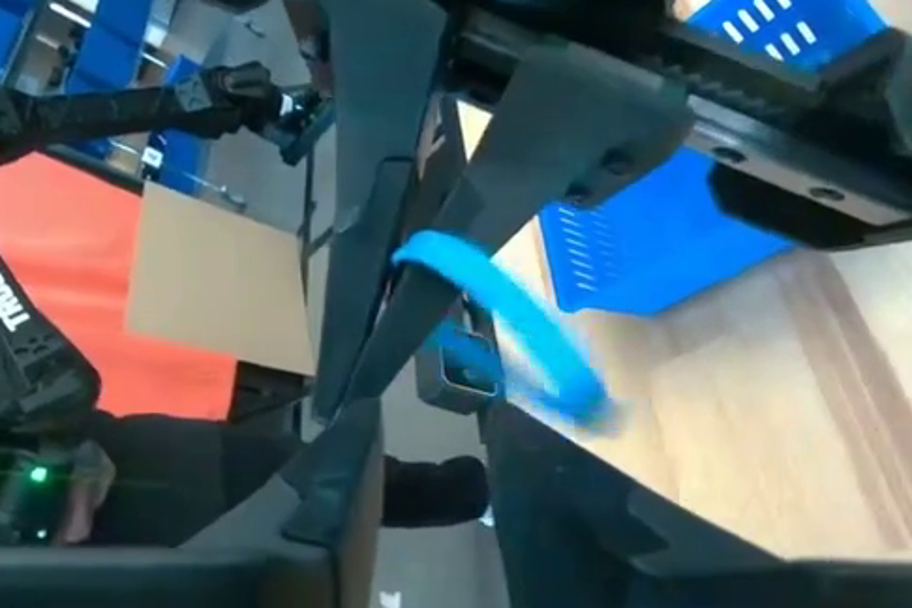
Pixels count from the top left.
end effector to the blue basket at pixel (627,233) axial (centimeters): 23.8
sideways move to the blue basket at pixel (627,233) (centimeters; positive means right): 12.7
